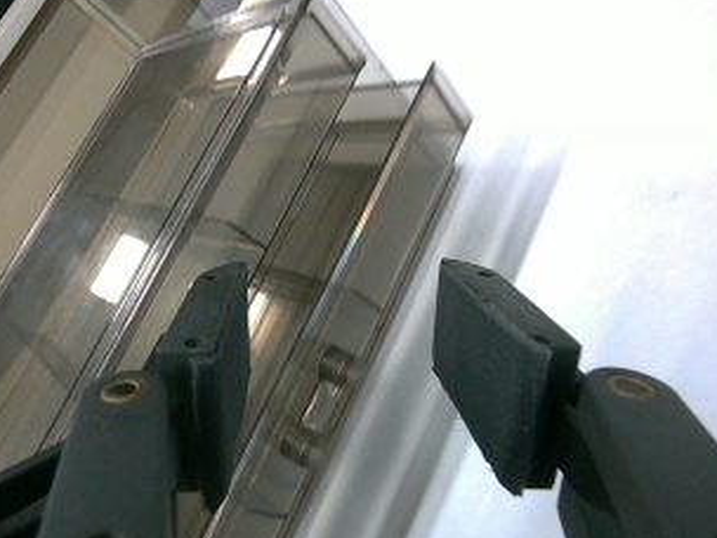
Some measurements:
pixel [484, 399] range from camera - 0.085 m
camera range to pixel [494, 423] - 0.082 m
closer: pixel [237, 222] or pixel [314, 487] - pixel [237, 222]
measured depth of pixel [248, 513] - 0.174 m
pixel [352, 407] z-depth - 0.205 m
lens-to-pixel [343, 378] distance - 0.200 m
